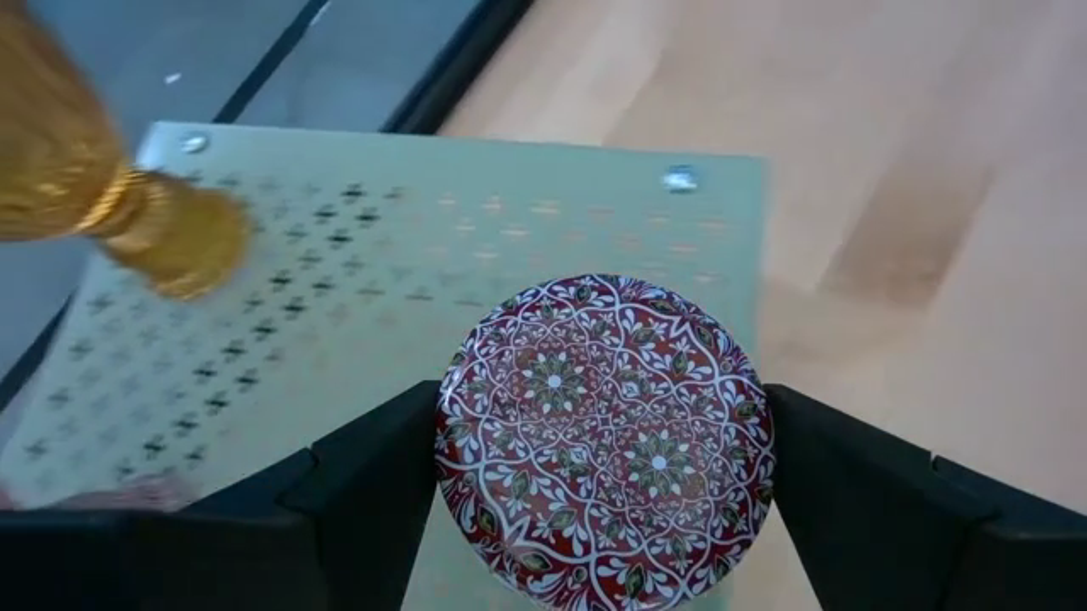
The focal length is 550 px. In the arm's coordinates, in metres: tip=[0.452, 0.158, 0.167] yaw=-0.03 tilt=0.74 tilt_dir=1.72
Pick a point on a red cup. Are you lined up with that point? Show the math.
Red cup: at (605, 443)
Going straight down, the gripper lands at: (599, 406)
Error right in the image ~ 0.001 m
Error up in the image ~ -0.009 m
Image right, in the arm's axes = (cos(yaw), sin(yaw)) = (cos(-0.03), sin(-0.03)) = (1.000, -0.030)
Image up, in the arm's axes = (-sin(yaw), cos(yaw)) = (0.030, 1.000)
Move = error right * image right + error up * image up = 0.001 * (1.000, -0.030) + (-0.009) * (0.030, 1.000) = (0.001, -0.009) m
New position = tip + move = (0.452, 0.158) + (0.001, -0.009) = (0.453, 0.149) m
Distance to move = sqrt(0.001**2 + (-0.009)**2) = 0.009 m
Lined up (within 0.02 m)? 0.009 < 0.02, so yes
